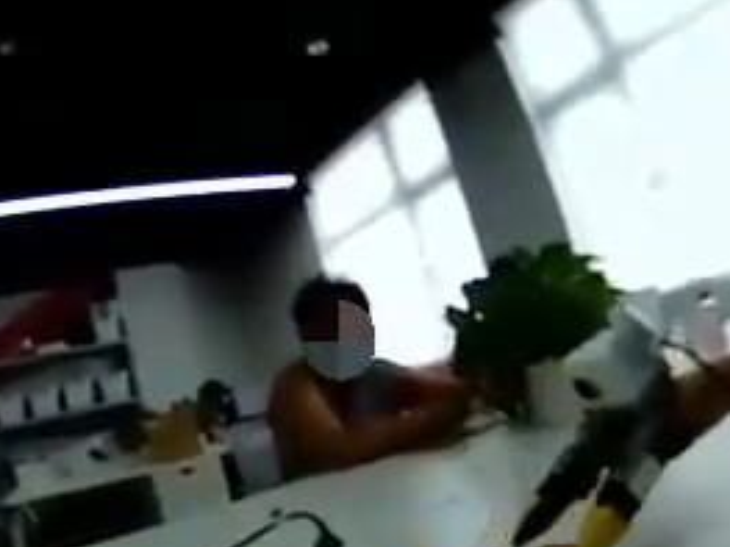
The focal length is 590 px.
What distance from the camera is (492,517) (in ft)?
2.006

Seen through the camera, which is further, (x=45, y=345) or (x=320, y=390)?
(x=45, y=345)

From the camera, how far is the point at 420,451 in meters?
1.228

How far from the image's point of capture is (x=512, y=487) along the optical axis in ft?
2.369

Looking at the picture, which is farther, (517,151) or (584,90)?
(517,151)

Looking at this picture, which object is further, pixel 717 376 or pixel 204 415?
pixel 204 415

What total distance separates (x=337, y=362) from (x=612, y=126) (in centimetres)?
212.7

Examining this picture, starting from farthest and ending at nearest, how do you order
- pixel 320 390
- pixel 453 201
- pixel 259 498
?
pixel 453 201 > pixel 320 390 > pixel 259 498

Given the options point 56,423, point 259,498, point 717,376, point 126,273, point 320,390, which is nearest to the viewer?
point 717,376

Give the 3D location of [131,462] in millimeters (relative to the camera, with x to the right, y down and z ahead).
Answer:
(-1332, 1063, 2997)

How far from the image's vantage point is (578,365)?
428mm

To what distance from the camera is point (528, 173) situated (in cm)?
316.1

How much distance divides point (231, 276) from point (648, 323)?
521.4 centimetres

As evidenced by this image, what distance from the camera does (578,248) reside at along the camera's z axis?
2.981 metres

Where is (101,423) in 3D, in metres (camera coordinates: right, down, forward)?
(-2.249, 1.252, 4.465)

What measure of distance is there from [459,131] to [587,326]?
258.1 centimetres

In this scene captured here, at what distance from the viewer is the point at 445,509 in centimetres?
70.5

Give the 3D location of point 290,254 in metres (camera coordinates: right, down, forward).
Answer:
(-0.634, -0.168, 4.895)

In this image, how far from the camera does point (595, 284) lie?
1154 millimetres

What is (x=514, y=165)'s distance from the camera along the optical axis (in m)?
3.226

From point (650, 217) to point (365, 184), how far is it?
2.206 m

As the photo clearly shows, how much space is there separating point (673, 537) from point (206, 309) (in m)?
5.121

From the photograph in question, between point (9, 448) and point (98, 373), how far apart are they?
104.6cm
